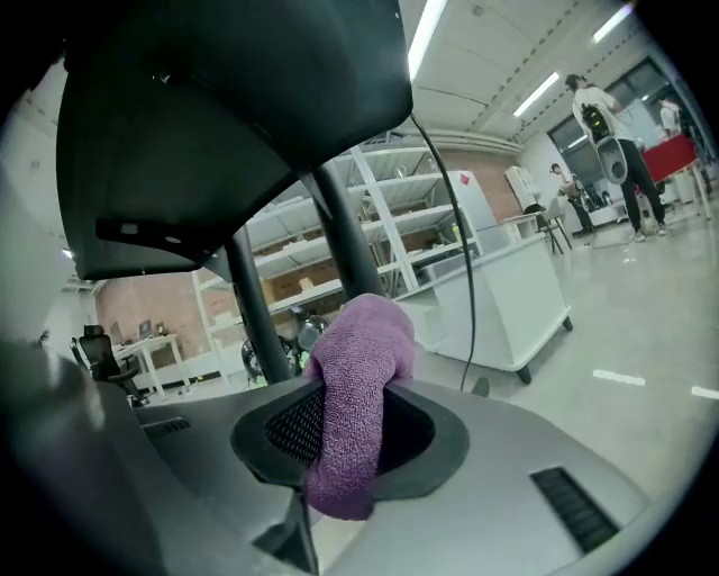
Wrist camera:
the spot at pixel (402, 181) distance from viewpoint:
1.613 meters
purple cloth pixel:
(357, 384)
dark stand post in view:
Yes
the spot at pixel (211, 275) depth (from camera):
1.924 meters
